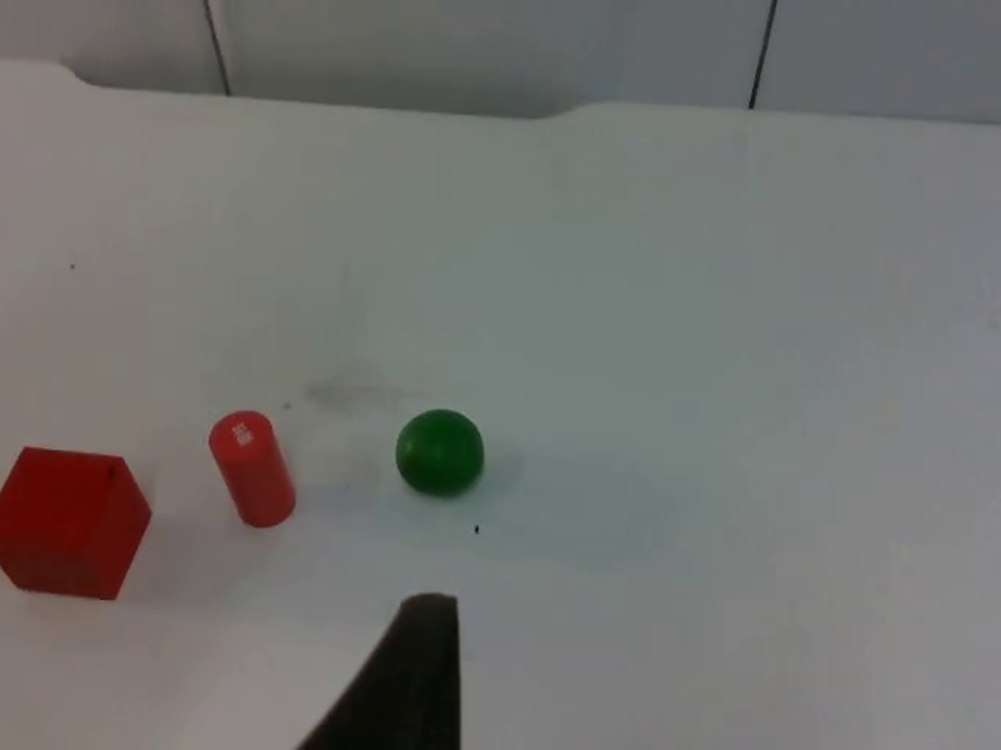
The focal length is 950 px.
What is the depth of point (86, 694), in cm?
42.5
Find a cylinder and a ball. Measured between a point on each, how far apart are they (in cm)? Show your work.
Cylinder: at (252, 467), depth ~ 44.1 cm
Ball: at (440, 452), depth ~ 46.6 cm
Difference across the image ~ 8.5 cm
Depth difference = 46.6 - 44.1 = 2.5 cm
Straight-line distance = sqrt(difference across the image**2 + depth difference**2) = sqrt(8.5**2 + 2.5**2) = 8.9 cm
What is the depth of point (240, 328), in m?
0.567
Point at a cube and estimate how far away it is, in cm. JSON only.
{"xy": [66, 521], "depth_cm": 42.6}
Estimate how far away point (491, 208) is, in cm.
63.5
